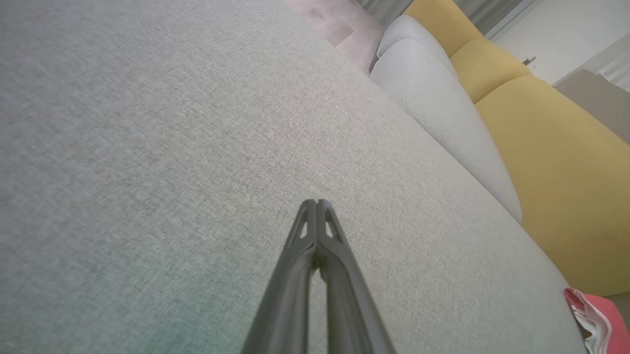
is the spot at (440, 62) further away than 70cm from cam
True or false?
True

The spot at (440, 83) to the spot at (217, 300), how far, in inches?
40.5in

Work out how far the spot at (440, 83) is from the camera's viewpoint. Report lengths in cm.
88.3cm

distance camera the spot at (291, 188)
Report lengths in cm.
16.2cm

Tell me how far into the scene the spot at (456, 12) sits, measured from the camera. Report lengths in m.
2.152m

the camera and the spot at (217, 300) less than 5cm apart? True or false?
False

